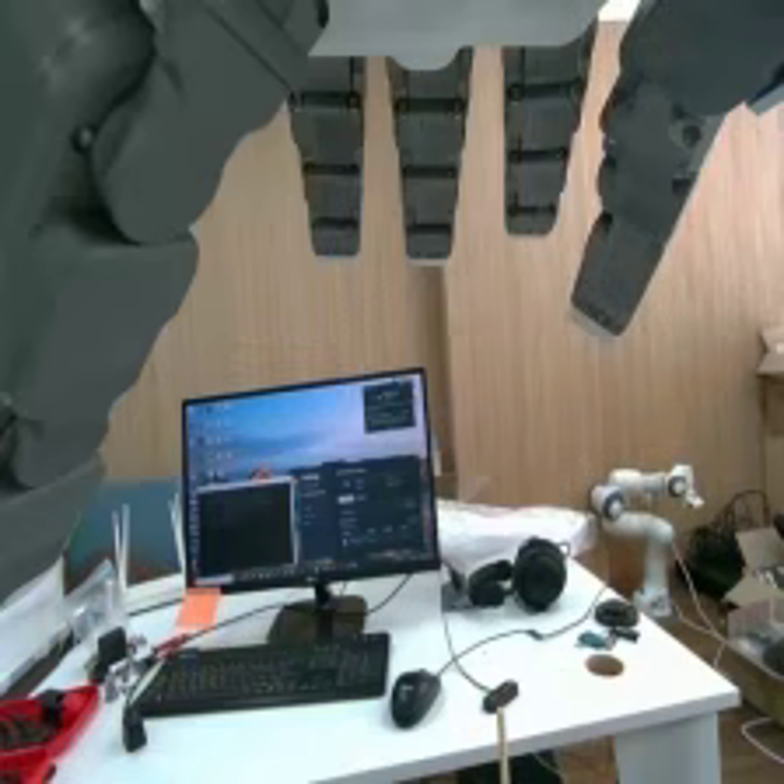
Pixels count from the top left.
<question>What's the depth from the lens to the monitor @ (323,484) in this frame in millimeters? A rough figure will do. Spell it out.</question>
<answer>one thousand twenty-two millimetres</answer>
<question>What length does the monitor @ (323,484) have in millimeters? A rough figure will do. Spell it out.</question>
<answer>five hundred twenty-seven millimetres</answer>
